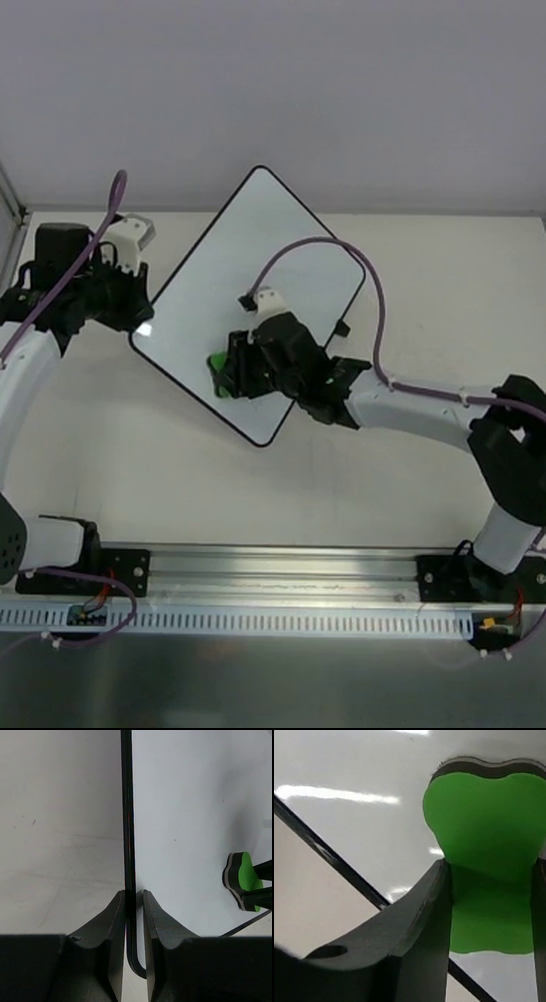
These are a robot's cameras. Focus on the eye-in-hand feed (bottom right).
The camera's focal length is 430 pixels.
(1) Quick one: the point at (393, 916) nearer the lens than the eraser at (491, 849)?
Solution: yes
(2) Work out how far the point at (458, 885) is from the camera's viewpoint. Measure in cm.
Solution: 14.6cm or so.
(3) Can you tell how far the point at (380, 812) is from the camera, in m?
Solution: 0.156m from the camera.
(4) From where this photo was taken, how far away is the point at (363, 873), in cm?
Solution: Depth: 17.1cm.
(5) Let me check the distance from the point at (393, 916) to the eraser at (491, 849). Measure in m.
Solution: roughly 0.052m
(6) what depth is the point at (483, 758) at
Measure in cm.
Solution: Its depth is about 13.9cm.
